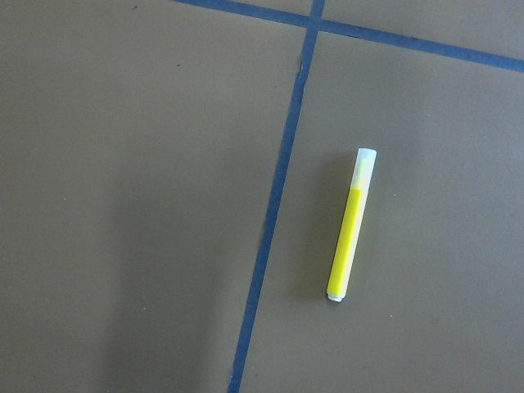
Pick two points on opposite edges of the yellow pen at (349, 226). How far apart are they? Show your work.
Physical span ~ 13.3 cm
Opposite edges: (334, 301), (367, 148)
Apparent span = sqrt((367 - 334)**2 + (301 - 148)**2) = 157 px
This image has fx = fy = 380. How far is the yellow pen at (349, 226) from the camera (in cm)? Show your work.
Distance = focal length * physical span / apparent span = 380 * 13.3 / 157 = 32.2 cm
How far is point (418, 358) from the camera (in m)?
0.332
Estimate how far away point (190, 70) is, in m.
0.337
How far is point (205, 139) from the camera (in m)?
0.337
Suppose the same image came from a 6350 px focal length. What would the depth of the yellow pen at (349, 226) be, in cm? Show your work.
Distance = focal length * physical span / apparent span = 6350 * 13.3 / 157 = 537.9 cm
